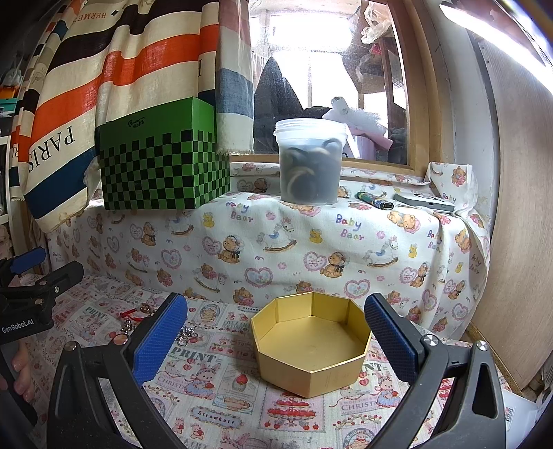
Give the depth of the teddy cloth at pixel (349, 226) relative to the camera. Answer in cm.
23.2
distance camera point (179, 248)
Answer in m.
0.275
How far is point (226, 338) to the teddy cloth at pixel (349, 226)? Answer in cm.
19.2
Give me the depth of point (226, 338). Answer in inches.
8.6
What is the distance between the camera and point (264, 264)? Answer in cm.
26.4
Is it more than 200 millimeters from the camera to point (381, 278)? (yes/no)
yes
